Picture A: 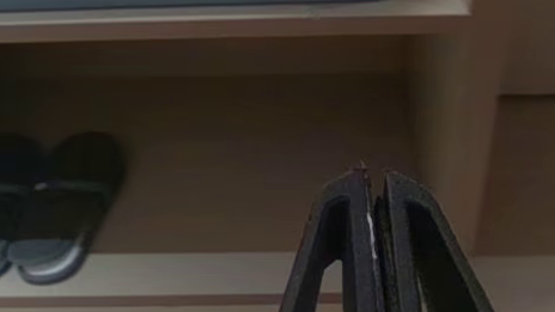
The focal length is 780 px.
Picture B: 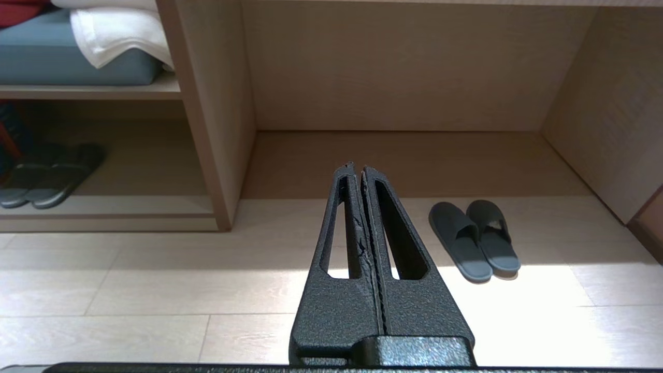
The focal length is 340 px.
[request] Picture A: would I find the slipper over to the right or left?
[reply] left
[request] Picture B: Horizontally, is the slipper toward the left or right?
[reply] right
